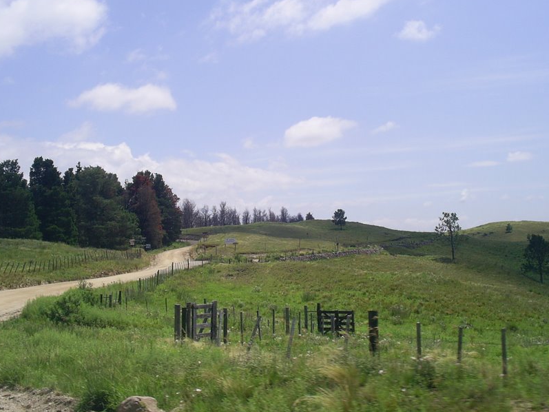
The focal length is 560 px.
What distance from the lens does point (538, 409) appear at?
6.97 metres

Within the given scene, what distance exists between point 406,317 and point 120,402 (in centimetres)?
2677

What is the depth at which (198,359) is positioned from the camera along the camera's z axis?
10620mm

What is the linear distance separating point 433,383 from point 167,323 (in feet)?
60.4

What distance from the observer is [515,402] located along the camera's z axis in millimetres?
7205

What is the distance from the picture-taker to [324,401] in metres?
7.61

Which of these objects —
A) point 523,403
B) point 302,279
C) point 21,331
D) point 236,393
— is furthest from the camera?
point 302,279

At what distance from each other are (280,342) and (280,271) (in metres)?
45.1

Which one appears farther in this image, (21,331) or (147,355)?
(21,331)

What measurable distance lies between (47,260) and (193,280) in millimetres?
18344

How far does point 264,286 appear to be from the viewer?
48.8 m

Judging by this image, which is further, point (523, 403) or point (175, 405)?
point (175, 405)

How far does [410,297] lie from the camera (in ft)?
139

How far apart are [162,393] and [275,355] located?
7.25 ft

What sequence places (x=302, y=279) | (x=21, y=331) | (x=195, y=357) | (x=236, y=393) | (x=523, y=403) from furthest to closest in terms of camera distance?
(x=302, y=279)
(x=21, y=331)
(x=195, y=357)
(x=236, y=393)
(x=523, y=403)

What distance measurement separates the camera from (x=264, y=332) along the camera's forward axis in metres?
23.3

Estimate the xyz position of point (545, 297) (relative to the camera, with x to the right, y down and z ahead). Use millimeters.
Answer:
(24101, 8135, 50253)

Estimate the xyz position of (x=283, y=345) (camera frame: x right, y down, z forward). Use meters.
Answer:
(0.26, 4.13, 16.66)

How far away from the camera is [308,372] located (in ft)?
29.3

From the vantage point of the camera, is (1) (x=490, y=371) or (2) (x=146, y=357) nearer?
(1) (x=490, y=371)

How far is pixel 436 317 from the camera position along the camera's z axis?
33759 millimetres

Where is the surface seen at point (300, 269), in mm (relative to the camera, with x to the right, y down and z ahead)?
(2938, 7111, 63138)

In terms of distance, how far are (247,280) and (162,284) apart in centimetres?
1018
